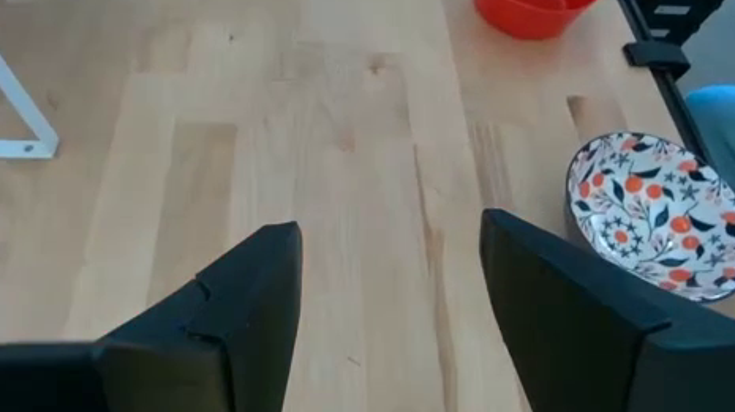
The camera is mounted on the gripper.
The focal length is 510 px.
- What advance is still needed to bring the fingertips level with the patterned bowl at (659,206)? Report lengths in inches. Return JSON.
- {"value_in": 9}
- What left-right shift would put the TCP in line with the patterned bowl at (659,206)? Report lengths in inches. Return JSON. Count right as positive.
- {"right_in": 9}
